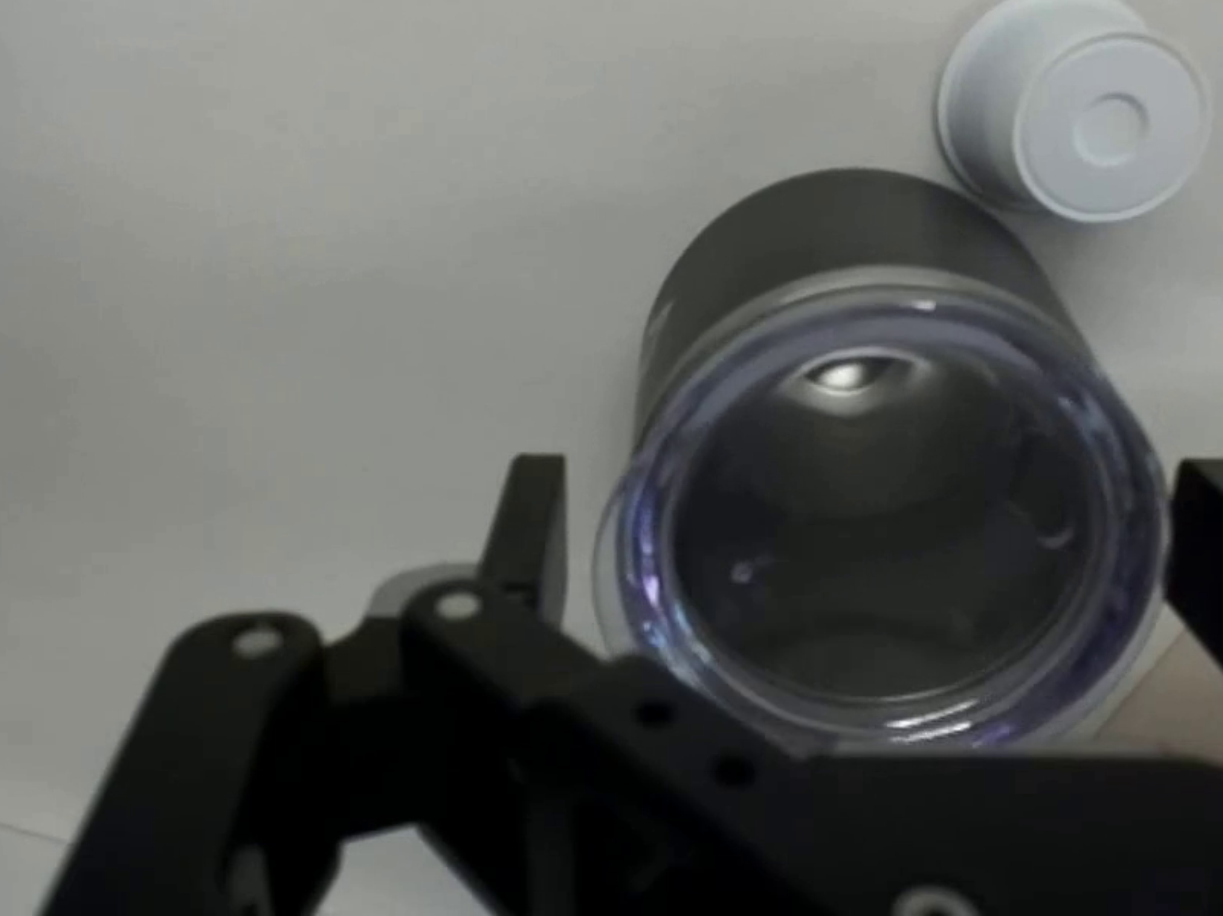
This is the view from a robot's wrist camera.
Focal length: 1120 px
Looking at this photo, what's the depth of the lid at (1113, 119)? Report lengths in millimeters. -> roughly 212 mm
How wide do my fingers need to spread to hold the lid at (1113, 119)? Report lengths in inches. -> roughly 1.4 in
